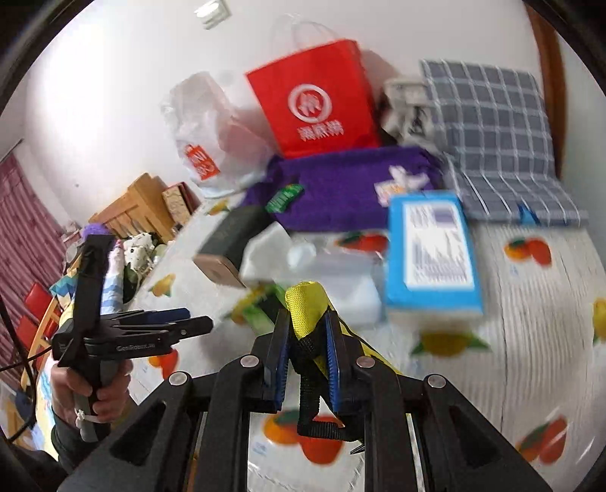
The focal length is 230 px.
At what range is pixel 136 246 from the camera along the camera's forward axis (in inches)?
39.63

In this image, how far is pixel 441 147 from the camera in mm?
315

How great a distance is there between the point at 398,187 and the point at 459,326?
0.830 feet

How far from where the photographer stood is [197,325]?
0.691ft

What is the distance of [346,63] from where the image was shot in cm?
31.7

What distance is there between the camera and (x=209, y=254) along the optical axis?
0.313m

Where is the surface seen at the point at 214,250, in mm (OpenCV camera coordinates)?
(-133, -10, 316)

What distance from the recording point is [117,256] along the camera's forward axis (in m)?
0.907

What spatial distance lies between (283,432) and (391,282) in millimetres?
180

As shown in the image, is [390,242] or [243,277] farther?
[243,277]

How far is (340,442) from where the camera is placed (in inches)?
6.36

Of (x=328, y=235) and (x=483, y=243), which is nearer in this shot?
(x=483, y=243)

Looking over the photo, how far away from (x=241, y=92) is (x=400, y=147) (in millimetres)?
458

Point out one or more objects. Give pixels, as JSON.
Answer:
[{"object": "yellow mesh pouch", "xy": [307, 302]}, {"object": "table", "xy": [530, 302]}]

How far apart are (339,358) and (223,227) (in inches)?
12.63

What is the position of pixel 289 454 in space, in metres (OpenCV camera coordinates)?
(-0.018, 0.188, 0.163)

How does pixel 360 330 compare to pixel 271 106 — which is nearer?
pixel 360 330

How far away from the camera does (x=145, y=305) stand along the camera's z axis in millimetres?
393
